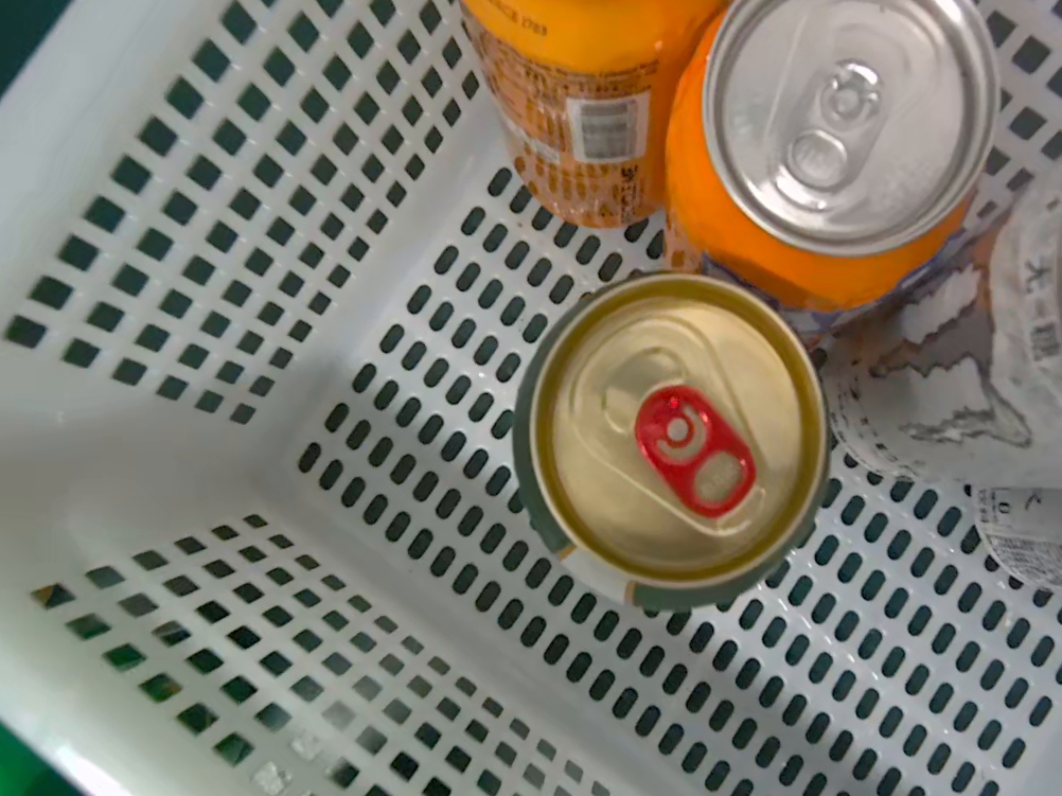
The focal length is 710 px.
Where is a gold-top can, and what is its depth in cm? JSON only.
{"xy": [673, 400], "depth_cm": 13.3}
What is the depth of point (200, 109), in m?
0.17
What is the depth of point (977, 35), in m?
0.14
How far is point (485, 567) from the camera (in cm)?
24.9
